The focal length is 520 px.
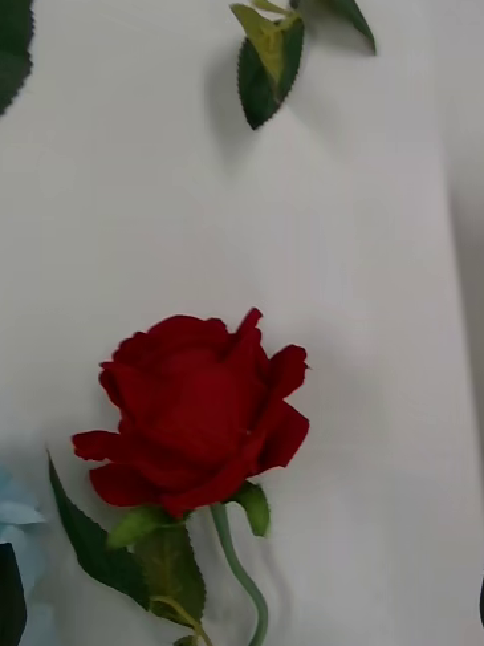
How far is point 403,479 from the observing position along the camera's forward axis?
23.4 cm

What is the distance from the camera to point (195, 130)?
0.830 ft

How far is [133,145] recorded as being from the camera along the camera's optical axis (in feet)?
0.831

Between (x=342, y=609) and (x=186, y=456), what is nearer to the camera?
(x=186, y=456)

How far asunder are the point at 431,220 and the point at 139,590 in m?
0.210

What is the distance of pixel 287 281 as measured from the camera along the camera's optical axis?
9.61 inches

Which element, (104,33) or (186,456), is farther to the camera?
(104,33)

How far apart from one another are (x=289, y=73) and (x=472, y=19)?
0.323 feet

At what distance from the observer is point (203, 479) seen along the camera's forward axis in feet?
0.560

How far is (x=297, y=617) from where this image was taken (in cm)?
23.0

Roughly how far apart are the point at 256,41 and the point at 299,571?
0.234m

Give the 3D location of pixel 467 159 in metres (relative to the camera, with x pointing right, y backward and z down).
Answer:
(0.108, -0.247, -0.079)

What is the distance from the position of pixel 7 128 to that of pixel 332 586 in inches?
10.48

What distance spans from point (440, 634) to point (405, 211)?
0.616ft

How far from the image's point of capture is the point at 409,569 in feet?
0.756

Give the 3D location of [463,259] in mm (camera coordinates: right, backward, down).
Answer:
(104, -242, -30)

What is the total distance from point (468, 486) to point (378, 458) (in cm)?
4.1

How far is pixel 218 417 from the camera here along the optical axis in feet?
0.560

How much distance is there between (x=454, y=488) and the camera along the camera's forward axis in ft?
0.764

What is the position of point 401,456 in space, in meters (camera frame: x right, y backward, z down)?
(0.071, -0.235, 0.060)
